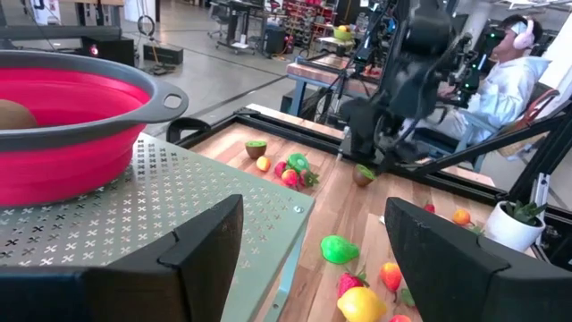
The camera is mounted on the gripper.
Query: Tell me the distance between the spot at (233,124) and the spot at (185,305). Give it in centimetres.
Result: My estimate is 77.0 cm.
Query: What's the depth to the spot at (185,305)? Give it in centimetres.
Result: It's 6.2 cm away.
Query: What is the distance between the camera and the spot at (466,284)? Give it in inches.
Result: Roughly 2.6 in from the viewpoint.
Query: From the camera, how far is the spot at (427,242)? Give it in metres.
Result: I'd estimate 0.080 m.
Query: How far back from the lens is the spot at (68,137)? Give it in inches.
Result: The depth is 7.1 in.
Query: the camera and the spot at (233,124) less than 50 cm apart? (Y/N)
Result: N
